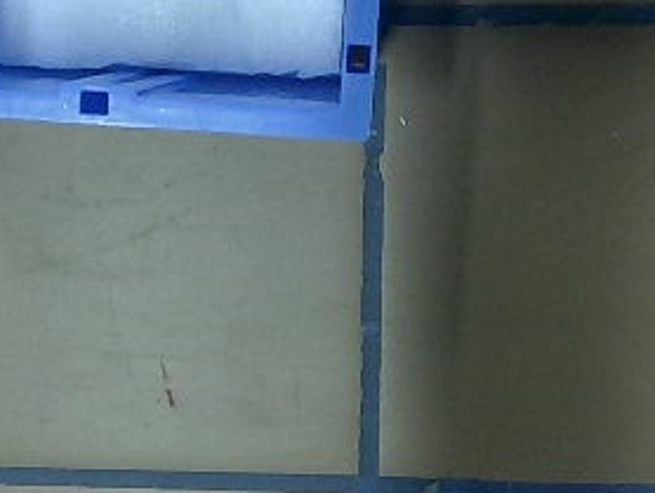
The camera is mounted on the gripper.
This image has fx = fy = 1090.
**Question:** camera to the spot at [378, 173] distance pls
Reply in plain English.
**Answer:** Looking through the camera, the spot at [378, 173] is about 53.8 cm away.

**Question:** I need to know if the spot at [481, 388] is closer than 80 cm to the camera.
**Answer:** Yes

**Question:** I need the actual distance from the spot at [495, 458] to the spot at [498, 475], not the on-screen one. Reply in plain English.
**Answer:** Going straight from the spot at [495, 458] to the spot at [498, 475] covers 0.9 cm.

